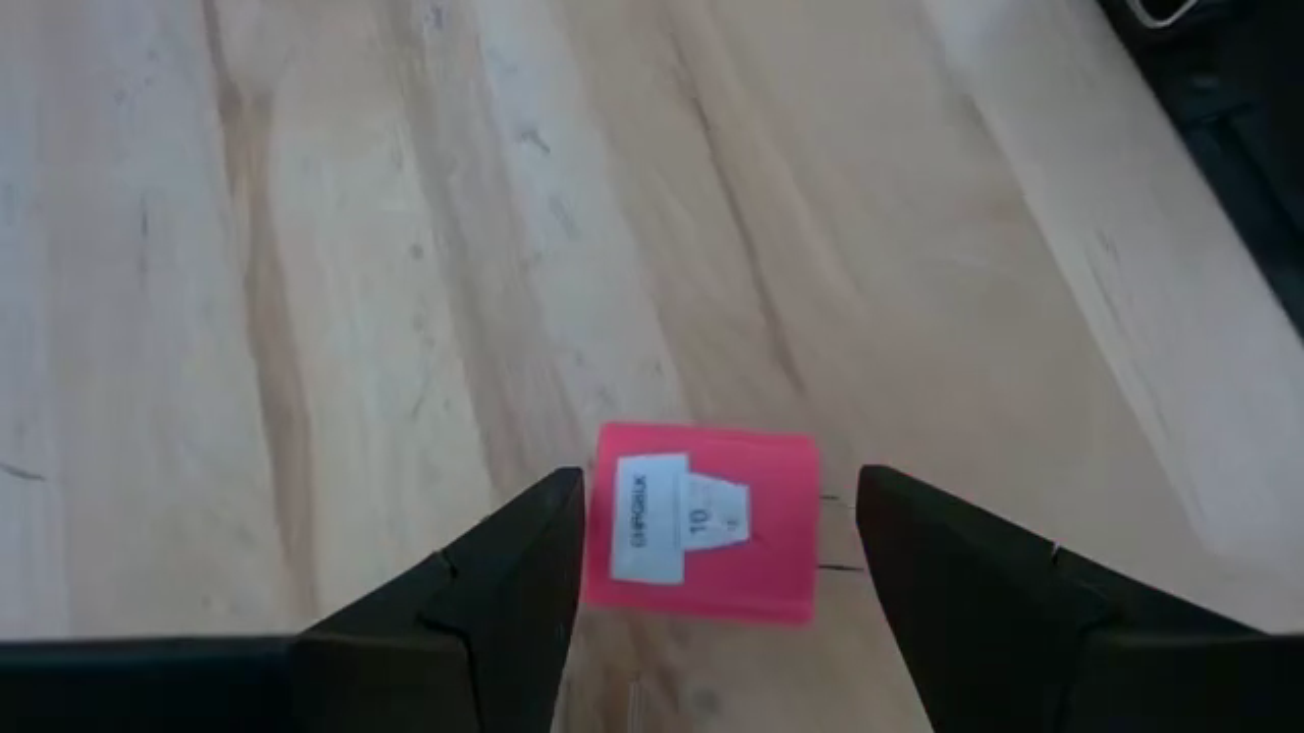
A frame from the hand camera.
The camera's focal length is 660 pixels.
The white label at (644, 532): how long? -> 0.8 inches.
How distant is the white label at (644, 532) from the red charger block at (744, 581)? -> 0.7 inches.
